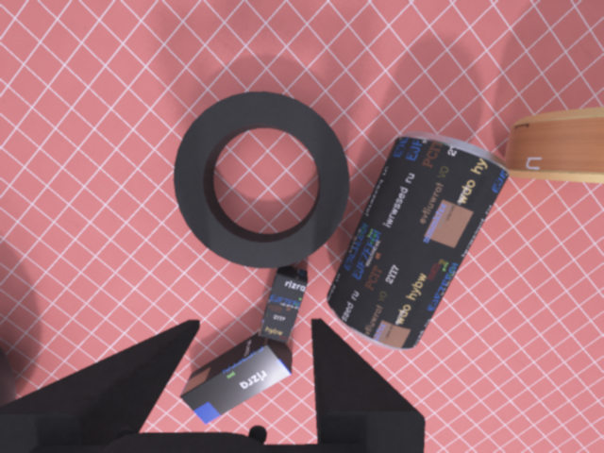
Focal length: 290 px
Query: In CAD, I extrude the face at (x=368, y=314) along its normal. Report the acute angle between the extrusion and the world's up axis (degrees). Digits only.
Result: 28
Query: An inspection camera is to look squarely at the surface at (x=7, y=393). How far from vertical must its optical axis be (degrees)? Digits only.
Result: 59
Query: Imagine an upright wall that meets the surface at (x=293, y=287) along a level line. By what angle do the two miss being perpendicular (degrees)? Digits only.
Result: 0
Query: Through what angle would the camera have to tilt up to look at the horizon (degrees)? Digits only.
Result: 77
